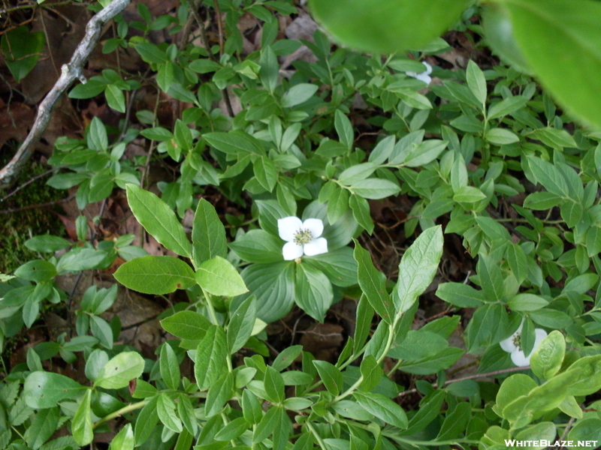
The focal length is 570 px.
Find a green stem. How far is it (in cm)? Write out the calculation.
Pixel: (379, 361)
Edge pixels: (332, 403), (401, 314)
Span in the image = sqrt((401 - 332)^2 + (403 - 314)^2) = 113 px
True span: about 5.6 cm
Depth = focal length * true span / span in the image = 570 * 5.6 / 113 = 28.2 cm
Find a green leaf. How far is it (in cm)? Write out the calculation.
Pixel: (418, 268)
Edge pixels: (397, 313), (437, 226)
Span in the image = sqrt((437 - 397)^2 + (313 - 226)^2) = 96 px
True span: about 4.5 cm
Depth = focal length * true span / span in the image = 570 * 4.5 / 96 = 26.7 cm
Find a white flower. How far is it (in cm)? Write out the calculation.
Pixel: (301, 237)
Edge pixels: (277, 229), (327, 245)
Span in the image = sqrt((327 - 277)^2 + (245 - 229)^2) = 52 px
True span: about 3.6 cm
Depth = focal length * true span / span in the image = 570 * 3.6 / 52 = 39.5 cm
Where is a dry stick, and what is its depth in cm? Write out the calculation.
Pixel: (470, 378)
Edge pixels: (397, 396), (529, 366)
Span in the image = sqrt((529 - 397)^2 + (396 - 366)^2) = 135 px
True span: about 9.3 cm
Depth = focal length * true span / span in the image = 570 * 9.3 / 135 = 39.3 cm
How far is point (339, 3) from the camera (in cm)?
12.7
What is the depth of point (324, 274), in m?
0.394
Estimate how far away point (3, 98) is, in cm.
50.9
